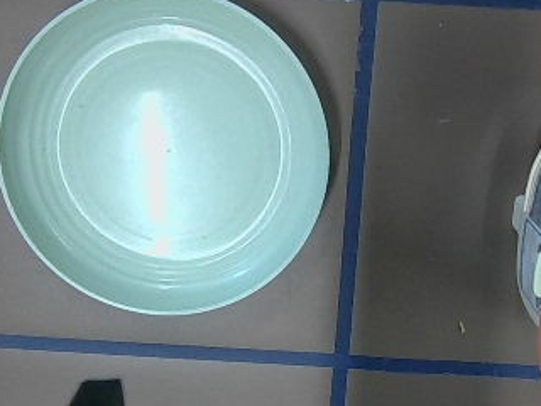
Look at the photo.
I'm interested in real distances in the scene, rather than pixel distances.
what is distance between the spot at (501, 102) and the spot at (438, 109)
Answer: 3.8 cm.
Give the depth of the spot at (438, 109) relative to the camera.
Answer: 48.1 cm.
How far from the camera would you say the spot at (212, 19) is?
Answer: 47.4 cm.
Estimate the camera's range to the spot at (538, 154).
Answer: 46.8 cm.
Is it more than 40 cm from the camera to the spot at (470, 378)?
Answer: Yes.
